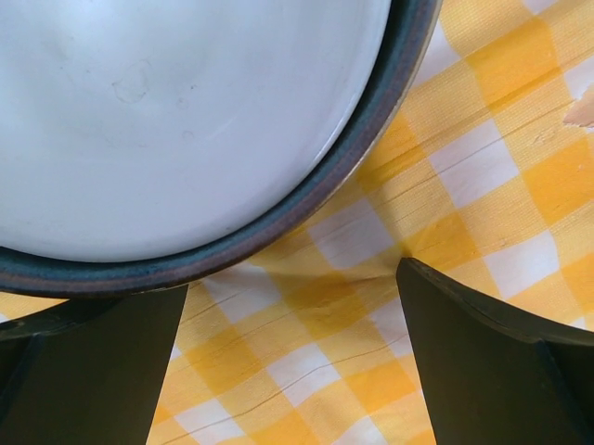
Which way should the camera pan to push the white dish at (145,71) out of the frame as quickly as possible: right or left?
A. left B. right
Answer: B
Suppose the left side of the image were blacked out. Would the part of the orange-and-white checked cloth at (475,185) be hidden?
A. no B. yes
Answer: A
